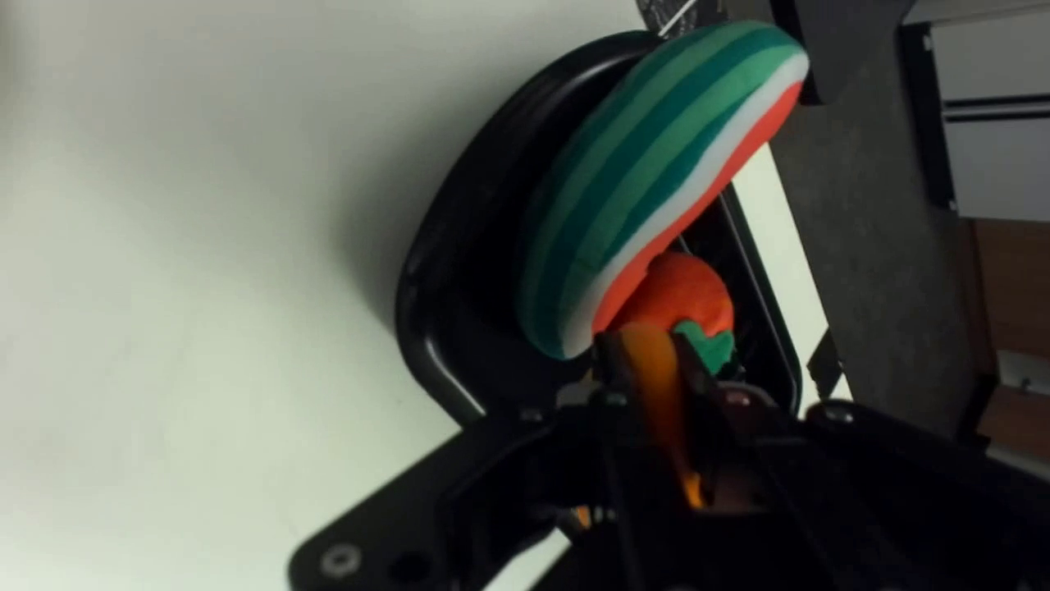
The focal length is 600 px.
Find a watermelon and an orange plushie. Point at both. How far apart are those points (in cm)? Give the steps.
Watermelon: at (647, 188), depth ≈ 17.2 cm
Orange plushie: at (659, 387), depth ≈ 14.5 cm
Difference across the image ≈ 5.3 cm
Depth difference = 17.2 − 14.5 = 2.7 cm
Total distance = √(difference across the image² + depth difference²) = √(5.3² + 2.7²) = 5.9 cm
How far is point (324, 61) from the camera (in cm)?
17.1
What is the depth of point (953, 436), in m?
3.565
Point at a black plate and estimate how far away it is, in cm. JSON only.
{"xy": [485, 324], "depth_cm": 21.7}
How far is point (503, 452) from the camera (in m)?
0.108
